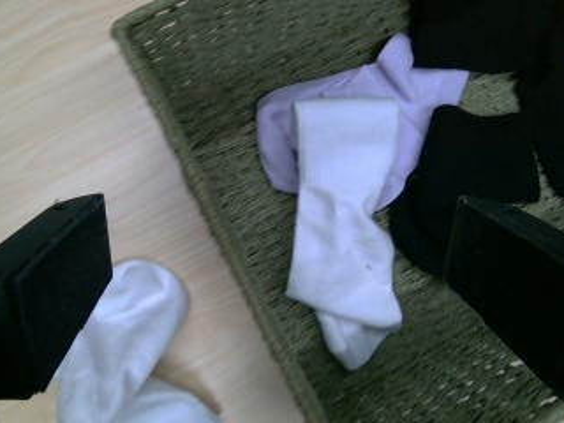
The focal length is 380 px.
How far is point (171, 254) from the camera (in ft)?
0.943

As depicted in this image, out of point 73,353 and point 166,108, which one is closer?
point 166,108

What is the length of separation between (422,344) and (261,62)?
24.5 cm

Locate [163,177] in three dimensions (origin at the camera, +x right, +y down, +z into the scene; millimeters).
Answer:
(-93, -27, 291)

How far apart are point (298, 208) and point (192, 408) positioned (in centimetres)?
16.5

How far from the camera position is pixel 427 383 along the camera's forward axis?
25.6 cm

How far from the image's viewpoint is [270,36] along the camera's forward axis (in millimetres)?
262

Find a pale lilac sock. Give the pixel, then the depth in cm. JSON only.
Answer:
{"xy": [397, 83], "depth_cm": 29.2}

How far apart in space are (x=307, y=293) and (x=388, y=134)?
117mm

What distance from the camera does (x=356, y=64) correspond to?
0.303m

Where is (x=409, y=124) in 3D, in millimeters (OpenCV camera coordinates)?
(95, -65, 293)

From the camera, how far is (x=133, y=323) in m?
0.280

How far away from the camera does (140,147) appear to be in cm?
29.1

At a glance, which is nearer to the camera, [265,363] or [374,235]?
[374,235]

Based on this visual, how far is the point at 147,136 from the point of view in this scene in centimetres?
29.2

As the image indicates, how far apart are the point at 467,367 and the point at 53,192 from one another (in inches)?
12.50

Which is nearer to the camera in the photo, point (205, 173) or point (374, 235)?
point (374, 235)

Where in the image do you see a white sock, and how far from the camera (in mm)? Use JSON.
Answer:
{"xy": [341, 256], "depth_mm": 259}

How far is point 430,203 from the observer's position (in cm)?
27.8
